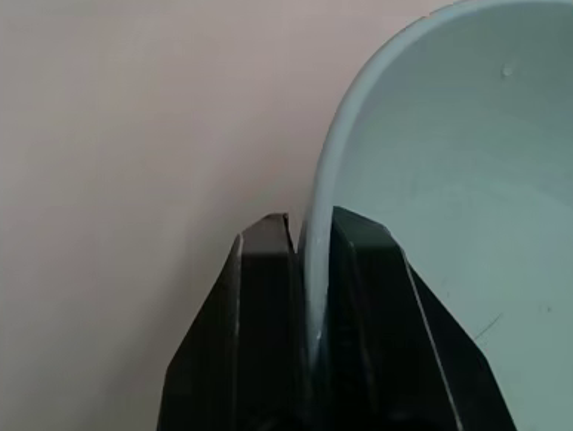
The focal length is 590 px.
Work out how much farther point (563,193) lies from the camera than point (256,227) does. -> 0.064 m.
Point (555,181) from point (563,193), distance? -> 0.004 m.
camera to point (245,279) distance pls -> 0.069 m.
Point (513,342) closer than 0.2 m to the lens? Yes or no? -> Yes.
Tell me how far into the scene point (471,254) sits, measured from the camera. -> 0.133 m.
I want to know how far point (455,228) is from the camera. -> 0.133 m.
What depth does the camera see point (555,181) at? -> 0.142 m.
